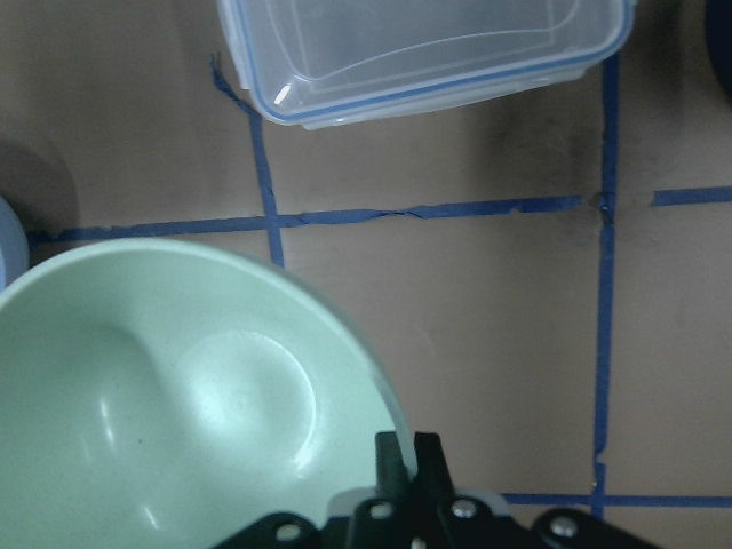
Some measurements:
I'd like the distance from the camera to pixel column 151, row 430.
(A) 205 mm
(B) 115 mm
A

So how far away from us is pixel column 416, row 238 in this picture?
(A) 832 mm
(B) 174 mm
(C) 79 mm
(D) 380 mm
D

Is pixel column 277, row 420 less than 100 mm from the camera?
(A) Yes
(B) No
B

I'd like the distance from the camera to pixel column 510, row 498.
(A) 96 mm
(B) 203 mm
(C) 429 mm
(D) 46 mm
C

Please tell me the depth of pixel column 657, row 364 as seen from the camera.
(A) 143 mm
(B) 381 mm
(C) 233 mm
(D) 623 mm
B

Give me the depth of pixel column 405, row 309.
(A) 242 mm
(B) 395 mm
B

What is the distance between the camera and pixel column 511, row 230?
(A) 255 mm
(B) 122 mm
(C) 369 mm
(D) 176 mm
C

